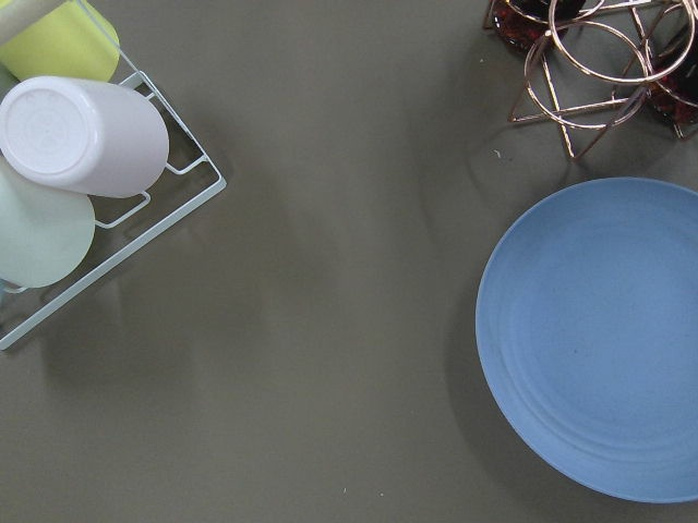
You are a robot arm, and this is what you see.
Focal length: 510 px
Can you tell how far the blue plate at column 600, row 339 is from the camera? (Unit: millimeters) About 379 mm
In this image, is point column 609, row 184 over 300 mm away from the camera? Yes
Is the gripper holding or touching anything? No, nothing that can be seen.
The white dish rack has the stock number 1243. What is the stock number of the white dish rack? 1243
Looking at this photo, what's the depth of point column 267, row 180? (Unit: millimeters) About 425 mm
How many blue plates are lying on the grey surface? Just one.
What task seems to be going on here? Dishes seem to be being moved to or from a drying rack.
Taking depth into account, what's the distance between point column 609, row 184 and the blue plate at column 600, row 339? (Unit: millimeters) About 116 mm
